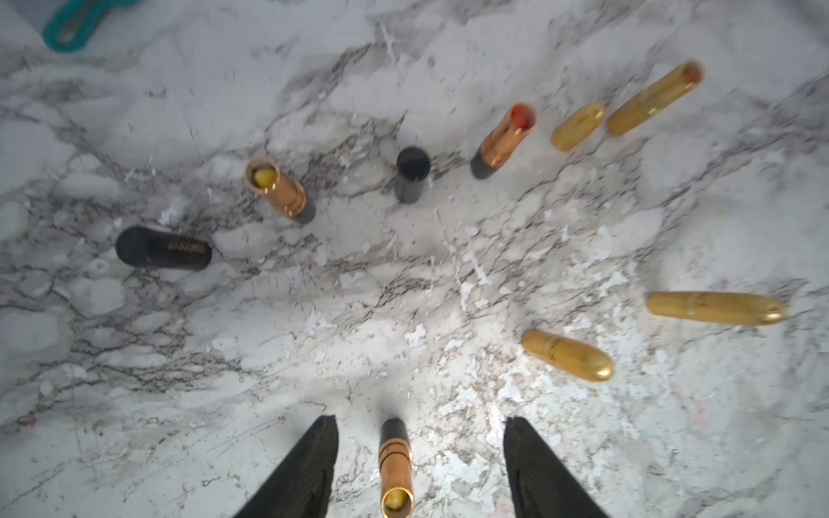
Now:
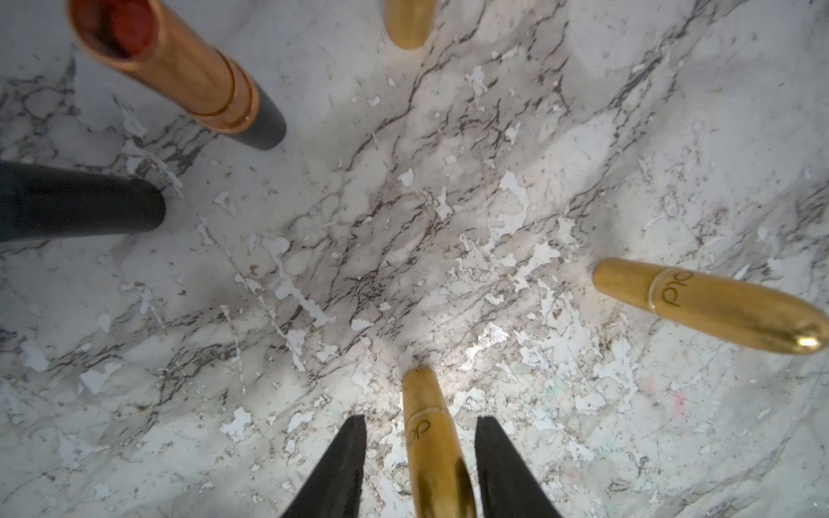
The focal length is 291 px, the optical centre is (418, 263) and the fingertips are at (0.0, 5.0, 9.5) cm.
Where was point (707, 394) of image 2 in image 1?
[719, 410]
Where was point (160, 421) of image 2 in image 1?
[372, 318]
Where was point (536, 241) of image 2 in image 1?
[614, 269]
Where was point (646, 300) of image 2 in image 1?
[685, 310]
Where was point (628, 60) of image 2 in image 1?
[672, 184]
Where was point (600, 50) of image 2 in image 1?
[657, 176]
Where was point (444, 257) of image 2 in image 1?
[560, 263]
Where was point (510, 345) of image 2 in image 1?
[591, 331]
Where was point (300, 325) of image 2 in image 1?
[471, 281]
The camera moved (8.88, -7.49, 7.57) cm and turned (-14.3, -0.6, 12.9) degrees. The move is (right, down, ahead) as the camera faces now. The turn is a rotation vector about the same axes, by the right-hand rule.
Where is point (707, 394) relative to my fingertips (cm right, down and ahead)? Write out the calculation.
In image 1: (719, 410)
Lens distortion: small
Without the rotation = (719, 410) rotated by (14.3, 0.6, -12.9) degrees = (723, 264)
Parallax in y = 264 − 394 = -130 px
Pixels from centre = 264 − 263 = 1 px
Depth = (focal length × move down − pixels from centre × move ahead) / parallax = (291 × (-7.49) − 1 × 7.57) / (-130) = (-2179.59 − 7.57) / (-130) = -2187.16 / (-130) = 16.8 cm
Right of the camera ≈ 16.7 cm
Down from the camera ≈ 7.1 cm
Offset = (right, down, depth) − fingertips = (16.7, 7.1, 16.8) − (0.0, 5.0, 9.5) = (16.7, 2.1, 7.3) cm
Between the fingers? no
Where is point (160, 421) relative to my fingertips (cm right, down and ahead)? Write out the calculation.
In image 1: (372, 318)
Lens distortion: small
Without the rotation = (372, 318) rotated by (14.3, 0.6, -12.9) degrees = (381, 254)
Parallax in x = 381 − 160 = 221 px
Pixels from centre = 381 − 418 = -37 px
Depth = (focal length × move right − pixels from centre × move ahead) / parallax = (291 × 8.88 − (-37) × 7.57) / 221 = (2584.08 − (-280.09)) / 221 = 2864.17 / 221 = 13.0 cm
Right of the camera ≈ -11.6 cm
Down from the camera ≈ 6.7 cm
Offset = (right, down, depth) − fingertips = (-11.6, 6.7, 13.0) − (0.0, 5.0, 9.5) = (-11.6, 1.7, 3.5) cm
Between the fingers? no
